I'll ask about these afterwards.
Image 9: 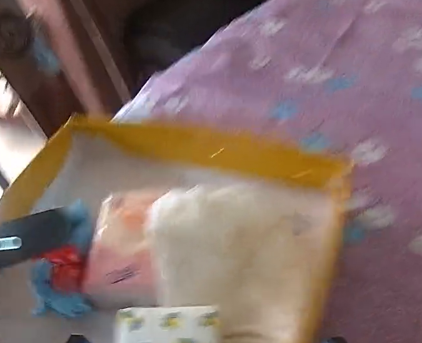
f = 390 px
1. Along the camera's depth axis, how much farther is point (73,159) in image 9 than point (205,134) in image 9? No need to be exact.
4 centimeters
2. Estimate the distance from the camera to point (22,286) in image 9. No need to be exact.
24 centimeters
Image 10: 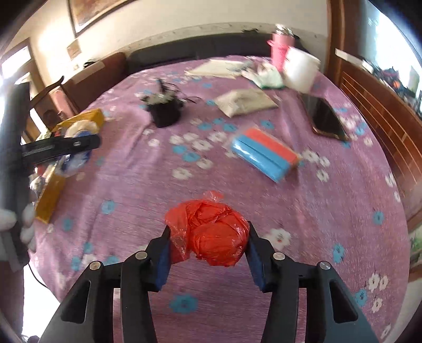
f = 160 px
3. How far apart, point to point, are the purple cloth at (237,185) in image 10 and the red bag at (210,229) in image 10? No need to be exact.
10 centimeters
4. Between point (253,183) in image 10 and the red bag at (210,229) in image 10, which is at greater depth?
point (253,183) in image 10
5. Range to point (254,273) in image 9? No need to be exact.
20 centimeters
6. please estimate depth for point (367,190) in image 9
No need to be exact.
26 centimeters
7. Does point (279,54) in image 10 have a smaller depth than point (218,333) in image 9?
no
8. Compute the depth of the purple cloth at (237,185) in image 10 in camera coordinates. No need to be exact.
19 centimeters
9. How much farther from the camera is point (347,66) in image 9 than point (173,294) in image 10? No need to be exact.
26 centimeters
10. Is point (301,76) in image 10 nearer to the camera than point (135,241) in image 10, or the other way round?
point (135,241) in image 10
